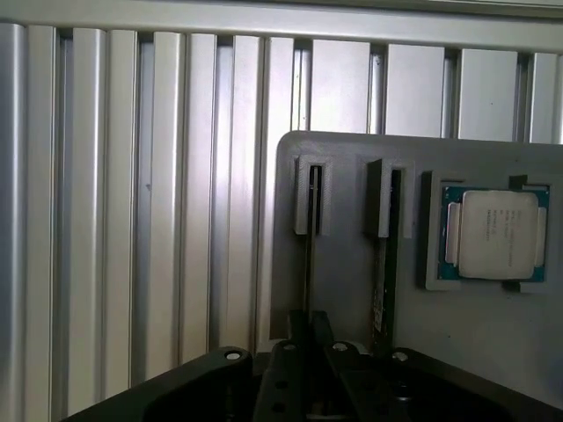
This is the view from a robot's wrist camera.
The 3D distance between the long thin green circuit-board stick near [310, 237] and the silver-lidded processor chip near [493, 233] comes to 0.09 metres.
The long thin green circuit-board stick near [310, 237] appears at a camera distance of 0.16 metres.
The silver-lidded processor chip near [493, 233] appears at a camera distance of 0.16 metres.
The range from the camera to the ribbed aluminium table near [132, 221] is 0.18 metres.
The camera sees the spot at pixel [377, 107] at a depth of 0.18 metres.
